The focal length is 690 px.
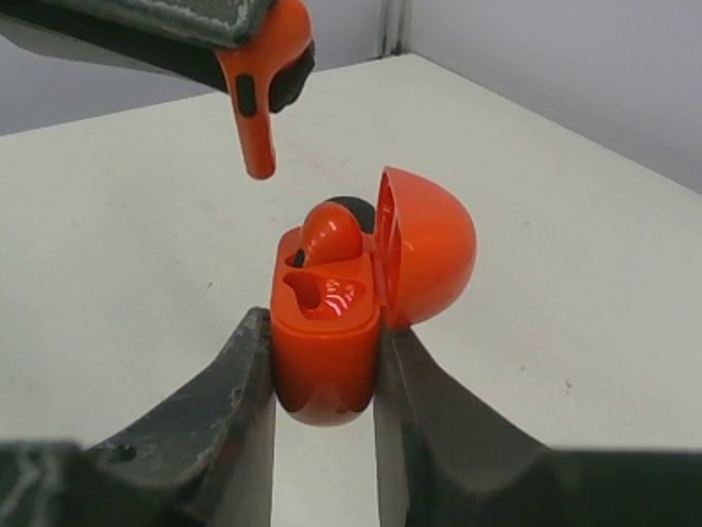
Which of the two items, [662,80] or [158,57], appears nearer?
[158,57]

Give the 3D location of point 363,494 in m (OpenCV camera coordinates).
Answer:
(0.006, 0.113, 0.341)

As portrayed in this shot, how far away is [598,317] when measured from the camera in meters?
0.464

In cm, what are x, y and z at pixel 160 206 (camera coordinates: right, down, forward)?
(-15.0, -4.5, 53.6)

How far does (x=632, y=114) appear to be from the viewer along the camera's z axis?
2.217 ft

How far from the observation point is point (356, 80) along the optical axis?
2.553ft

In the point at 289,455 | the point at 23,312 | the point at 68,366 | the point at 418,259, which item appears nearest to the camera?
the point at 418,259

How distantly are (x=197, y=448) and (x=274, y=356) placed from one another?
48 mm

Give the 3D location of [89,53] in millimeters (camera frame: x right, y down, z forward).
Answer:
(-53, -42, 136)

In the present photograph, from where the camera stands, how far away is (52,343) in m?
0.406

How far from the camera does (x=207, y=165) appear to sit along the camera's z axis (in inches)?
23.42

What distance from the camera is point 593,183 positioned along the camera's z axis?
0.618 meters

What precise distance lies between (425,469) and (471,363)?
354 millimetres

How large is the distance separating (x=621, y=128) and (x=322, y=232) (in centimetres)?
63.1

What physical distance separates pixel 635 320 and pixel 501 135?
0.278 metres

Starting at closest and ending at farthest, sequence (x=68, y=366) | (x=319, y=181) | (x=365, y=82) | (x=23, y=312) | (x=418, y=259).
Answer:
(x=418, y=259) < (x=68, y=366) < (x=23, y=312) < (x=319, y=181) < (x=365, y=82)

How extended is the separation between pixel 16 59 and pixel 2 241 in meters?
0.275

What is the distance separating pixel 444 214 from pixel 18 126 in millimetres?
697

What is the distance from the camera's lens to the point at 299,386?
0.399 ft

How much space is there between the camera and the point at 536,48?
74.4cm

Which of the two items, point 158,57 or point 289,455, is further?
point 289,455

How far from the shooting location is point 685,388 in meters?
0.416

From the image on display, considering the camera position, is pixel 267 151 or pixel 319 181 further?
pixel 319 181
